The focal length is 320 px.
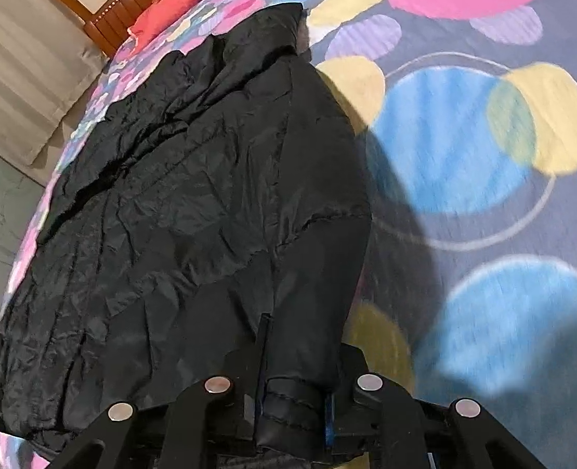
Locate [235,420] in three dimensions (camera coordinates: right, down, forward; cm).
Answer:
(-1.3, 4.4, 6.6)

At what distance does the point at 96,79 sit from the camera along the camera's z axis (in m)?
1.705

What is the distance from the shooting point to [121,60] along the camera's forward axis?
140.1cm

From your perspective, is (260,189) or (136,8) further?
(136,8)

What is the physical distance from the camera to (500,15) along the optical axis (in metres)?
0.165

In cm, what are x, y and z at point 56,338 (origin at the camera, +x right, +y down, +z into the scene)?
(-23.4, 10.2, 24.6)

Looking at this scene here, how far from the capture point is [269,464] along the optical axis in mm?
104

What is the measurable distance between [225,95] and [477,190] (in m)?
0.225

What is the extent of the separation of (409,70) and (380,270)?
0.480ft

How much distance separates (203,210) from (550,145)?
0.213 meters

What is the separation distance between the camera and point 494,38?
0.528 ft

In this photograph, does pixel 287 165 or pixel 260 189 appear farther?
pixel 260 189

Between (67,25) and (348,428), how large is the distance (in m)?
2.268

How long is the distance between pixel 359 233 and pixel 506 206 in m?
0.077

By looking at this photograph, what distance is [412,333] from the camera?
125mm

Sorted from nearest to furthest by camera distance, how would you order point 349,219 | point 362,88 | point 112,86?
1. point 349,219
2. point 362,88
3. point 112,86

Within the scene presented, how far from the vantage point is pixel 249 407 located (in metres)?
0.070

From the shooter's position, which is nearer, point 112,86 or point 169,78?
point 169,78

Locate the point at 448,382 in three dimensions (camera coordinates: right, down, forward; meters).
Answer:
(0.064, 0.059, 0.106)

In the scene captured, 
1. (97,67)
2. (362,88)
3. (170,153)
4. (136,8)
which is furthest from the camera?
(97,67)

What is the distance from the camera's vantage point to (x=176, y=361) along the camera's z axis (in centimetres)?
16.8

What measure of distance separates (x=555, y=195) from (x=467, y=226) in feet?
0.165

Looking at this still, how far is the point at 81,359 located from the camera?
0.203 m
